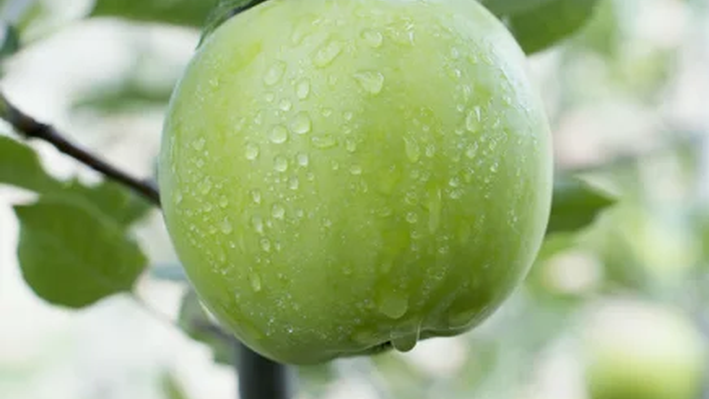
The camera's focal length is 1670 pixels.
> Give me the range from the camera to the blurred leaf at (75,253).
Around 39.7 cm.
